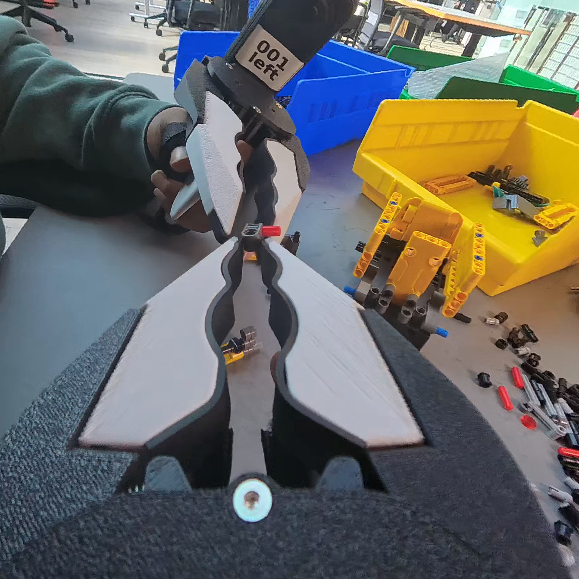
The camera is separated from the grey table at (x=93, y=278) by 245 millimetres.
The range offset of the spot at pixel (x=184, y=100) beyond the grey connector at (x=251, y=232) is 33 millimetres.
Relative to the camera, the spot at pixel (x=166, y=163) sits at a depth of 266 millimetres.
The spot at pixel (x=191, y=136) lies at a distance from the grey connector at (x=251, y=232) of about 69 millimetres.
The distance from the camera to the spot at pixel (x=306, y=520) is 51 millimetres.
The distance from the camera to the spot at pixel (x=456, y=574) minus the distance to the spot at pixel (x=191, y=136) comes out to -121 millimetres.
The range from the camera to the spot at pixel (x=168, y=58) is 2799 millimetres.
